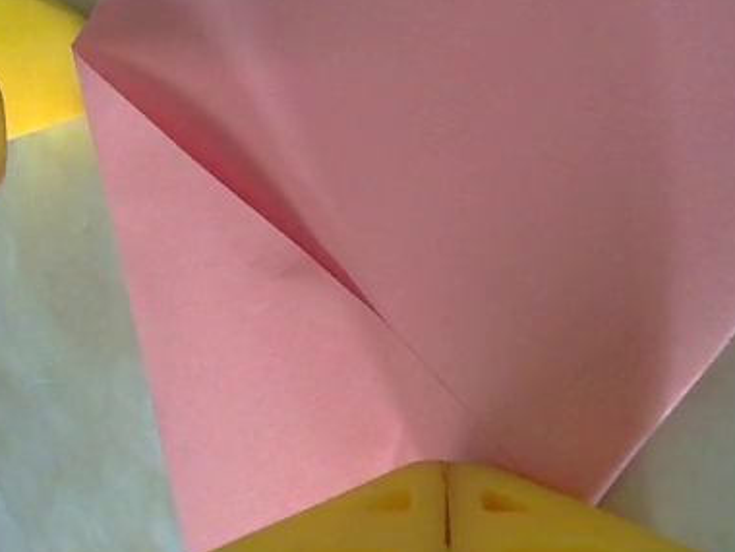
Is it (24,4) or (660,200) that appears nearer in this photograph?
(660,200)

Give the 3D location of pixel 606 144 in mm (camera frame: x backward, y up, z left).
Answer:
(-75, 13, -24)

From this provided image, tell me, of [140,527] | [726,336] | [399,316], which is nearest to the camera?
[726,336]

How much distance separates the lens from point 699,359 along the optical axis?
0.073 meters

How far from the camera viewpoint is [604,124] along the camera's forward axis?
0.075m

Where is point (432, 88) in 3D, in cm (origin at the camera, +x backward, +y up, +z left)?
(-8.8, 2.2, -0.8)

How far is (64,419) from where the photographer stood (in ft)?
0.528

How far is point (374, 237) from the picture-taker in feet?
0.319

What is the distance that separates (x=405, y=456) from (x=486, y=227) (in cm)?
3.3

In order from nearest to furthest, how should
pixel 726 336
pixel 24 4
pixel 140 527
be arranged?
pixel 726 336, pixel 24 4, pixel 140 527

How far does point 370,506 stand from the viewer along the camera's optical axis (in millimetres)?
81

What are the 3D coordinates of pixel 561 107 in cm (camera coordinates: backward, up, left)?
(-7.7, 1.8, -2.0)

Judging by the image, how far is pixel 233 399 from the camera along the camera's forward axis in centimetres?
12.0

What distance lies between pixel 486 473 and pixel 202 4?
75mm

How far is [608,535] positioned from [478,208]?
0.037m

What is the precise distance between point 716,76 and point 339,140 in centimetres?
4.8

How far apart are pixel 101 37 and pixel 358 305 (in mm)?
64

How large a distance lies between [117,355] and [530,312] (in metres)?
0.088

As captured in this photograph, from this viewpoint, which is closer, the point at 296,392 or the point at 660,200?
the point at 660,200

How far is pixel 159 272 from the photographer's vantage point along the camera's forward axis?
127mm

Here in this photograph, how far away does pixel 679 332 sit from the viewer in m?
0.074

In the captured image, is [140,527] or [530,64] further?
[140,527]

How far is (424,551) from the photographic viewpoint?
2.78 inches
